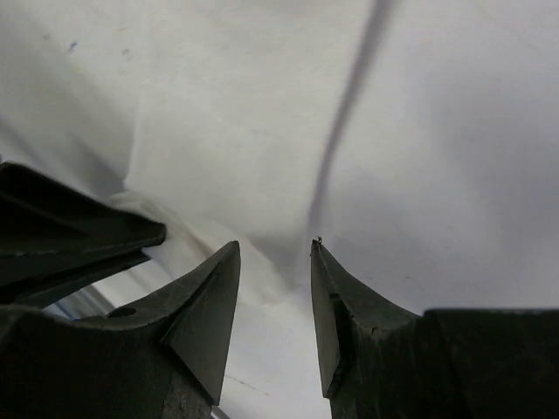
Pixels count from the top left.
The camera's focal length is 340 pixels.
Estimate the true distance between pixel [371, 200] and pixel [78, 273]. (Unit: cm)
14.0 cm

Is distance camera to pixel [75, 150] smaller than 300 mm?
yes

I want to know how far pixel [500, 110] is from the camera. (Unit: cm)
10.7 cm

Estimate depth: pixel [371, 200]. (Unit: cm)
14.2 cm

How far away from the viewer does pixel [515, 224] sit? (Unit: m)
0.124 m

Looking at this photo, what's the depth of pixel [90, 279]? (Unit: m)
0.167 m

